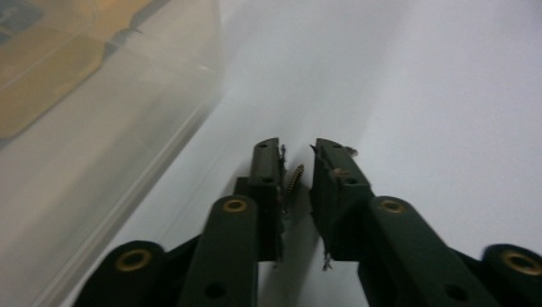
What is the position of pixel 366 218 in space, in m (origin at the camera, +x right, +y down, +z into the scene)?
(0.023, 0.016, 0.068)

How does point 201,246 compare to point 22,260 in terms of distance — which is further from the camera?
point 22,260

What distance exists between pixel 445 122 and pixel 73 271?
163mm

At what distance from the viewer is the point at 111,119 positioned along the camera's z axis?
12.4cm

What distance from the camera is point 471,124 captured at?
0.426 ft

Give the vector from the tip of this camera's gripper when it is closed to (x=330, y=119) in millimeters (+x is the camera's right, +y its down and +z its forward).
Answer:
(18, -23, 15)

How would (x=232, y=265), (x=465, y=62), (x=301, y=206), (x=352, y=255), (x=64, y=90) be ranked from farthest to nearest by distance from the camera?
1. (x=465, y=62)
2. (x=64, y=90)
3. (x=301, y=206)
4. (x=352, y=255)
5. (x=232, y=265)

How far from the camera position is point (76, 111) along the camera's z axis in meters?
0.12

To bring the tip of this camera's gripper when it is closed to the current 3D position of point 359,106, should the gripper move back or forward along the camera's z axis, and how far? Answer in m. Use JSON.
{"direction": "forward", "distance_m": 0.020}

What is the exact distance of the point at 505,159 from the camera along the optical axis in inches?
4.76

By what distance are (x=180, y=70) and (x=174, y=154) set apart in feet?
0.16

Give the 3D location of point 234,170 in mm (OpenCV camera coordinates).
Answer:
(-15, 7, 114)

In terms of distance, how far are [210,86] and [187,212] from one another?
64mm

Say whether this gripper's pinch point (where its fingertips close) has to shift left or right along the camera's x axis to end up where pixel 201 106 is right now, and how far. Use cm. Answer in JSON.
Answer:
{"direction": "left", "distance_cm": 4.2}

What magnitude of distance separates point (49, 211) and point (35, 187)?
13 mm

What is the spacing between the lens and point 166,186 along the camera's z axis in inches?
4.31

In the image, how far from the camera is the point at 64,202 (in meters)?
0.10

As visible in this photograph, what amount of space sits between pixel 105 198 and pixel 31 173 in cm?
3.3

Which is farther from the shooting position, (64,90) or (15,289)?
(64,90)

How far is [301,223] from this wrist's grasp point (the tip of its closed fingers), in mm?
21

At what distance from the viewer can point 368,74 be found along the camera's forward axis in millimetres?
144

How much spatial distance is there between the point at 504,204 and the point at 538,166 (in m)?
0.03

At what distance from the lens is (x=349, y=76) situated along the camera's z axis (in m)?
0.14

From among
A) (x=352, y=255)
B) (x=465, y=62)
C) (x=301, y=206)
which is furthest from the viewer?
(x=465, y=62)

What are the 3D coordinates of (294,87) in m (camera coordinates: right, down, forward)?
(0.012, -0.033, 0.138)

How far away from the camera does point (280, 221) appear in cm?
8.2

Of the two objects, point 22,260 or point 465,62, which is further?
point 465,62
